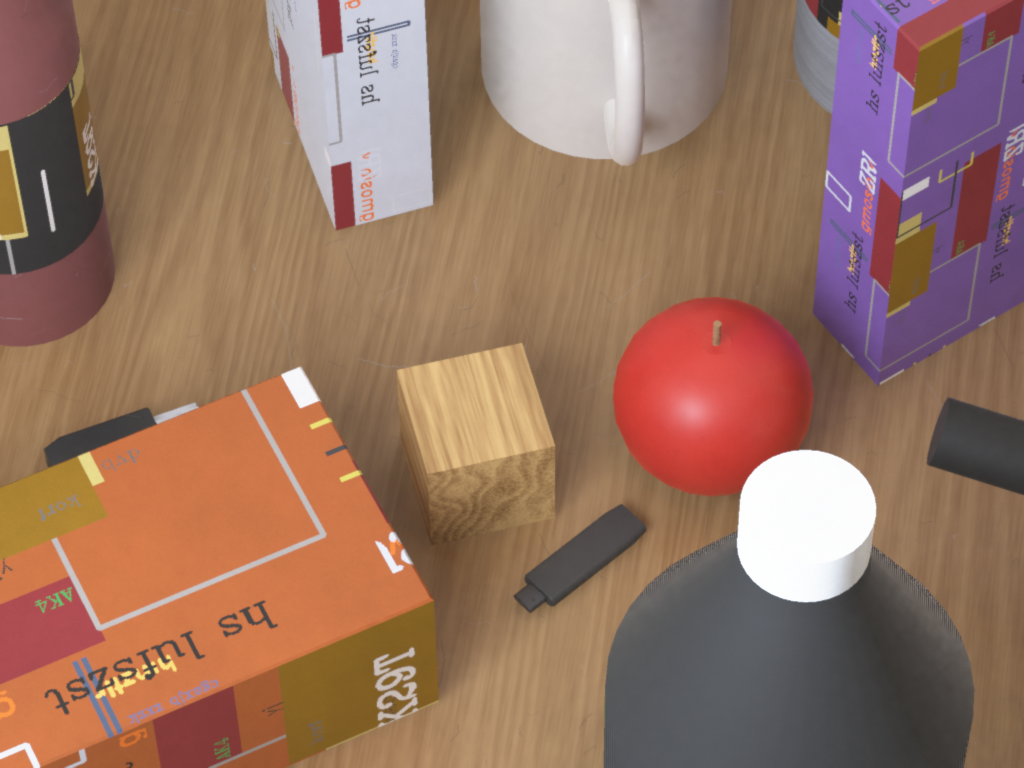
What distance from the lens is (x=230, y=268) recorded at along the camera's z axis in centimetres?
125.3

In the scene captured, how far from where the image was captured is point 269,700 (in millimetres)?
1106

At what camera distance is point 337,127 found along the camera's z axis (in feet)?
3.992

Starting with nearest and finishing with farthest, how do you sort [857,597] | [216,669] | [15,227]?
[857,597], [216,669], [15,227]

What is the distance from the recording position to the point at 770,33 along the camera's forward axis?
1.310 metres

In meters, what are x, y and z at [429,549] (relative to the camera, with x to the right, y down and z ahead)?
(-0.026, 0.053, 1.188)

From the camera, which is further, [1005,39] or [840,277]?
[840,277]

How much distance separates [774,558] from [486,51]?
488 mm

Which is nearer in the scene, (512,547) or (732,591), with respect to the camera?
(732,591)

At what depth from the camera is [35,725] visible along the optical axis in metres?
1.082

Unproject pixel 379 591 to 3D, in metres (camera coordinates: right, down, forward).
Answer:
(-0.039, 0.062, 1.107)

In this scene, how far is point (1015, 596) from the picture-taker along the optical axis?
3.857 feet

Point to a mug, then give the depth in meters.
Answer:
[605, 71], 1.240 meters

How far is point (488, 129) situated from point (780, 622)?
47.6 centimetres

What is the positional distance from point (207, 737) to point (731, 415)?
191mm

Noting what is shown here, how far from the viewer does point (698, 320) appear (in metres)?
1.168

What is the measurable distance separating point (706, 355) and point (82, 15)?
11.49 inches

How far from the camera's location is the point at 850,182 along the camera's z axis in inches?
45.87
